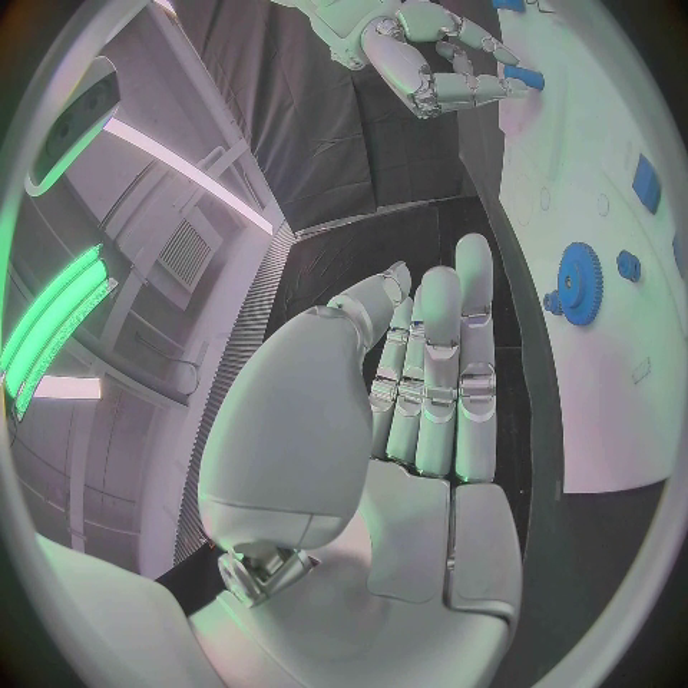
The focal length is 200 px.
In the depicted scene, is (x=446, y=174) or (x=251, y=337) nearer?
(x=446, y=174)

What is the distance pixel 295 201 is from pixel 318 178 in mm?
233

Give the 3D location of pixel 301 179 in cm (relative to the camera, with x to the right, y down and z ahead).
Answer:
(-30.4, -89.1, 109.1)

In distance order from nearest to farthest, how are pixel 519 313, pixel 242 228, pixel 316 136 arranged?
1. pixel 519 313
2. pixel 316 136
3. pixel 242 228

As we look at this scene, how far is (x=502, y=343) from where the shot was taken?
0.66m

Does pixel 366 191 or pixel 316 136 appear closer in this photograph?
pixel 316 136

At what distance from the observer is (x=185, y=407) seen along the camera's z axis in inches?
54.04

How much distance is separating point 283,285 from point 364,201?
733 millimetres

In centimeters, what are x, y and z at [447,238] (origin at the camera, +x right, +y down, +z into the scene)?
(55.0, -47.6, 91.8)

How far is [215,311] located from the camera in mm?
1686

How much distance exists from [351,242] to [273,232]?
118.3 cm

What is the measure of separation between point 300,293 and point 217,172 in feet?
4.51

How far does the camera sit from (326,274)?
3.770ft

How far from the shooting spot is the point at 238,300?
168.6cm

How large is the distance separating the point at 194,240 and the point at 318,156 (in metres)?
1.44

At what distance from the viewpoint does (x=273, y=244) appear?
1813 mm

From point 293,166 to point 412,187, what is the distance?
78.1cm

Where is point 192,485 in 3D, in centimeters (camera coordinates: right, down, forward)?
(-116.2, 83.3, 104.0)

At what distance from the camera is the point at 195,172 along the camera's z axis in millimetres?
926

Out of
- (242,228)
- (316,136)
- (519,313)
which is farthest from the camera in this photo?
(242,228)

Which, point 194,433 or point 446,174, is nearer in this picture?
point 446,174

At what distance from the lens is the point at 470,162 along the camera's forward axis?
14.95 inches

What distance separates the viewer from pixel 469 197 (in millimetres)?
975
